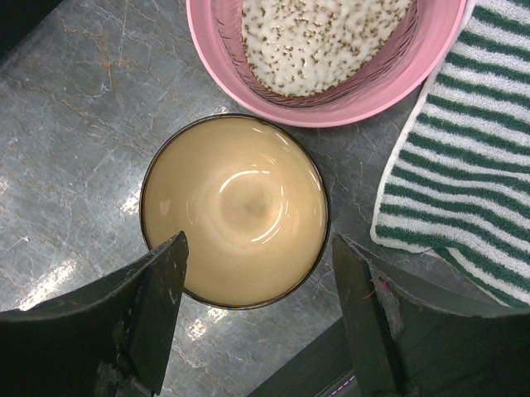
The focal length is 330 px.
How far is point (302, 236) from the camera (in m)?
0.227
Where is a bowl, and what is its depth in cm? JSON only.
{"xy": [230, 181], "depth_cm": 26.6}
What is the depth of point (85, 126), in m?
0.294
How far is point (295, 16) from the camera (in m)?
0.241
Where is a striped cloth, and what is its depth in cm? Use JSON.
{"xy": [453, 194], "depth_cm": 23.2}
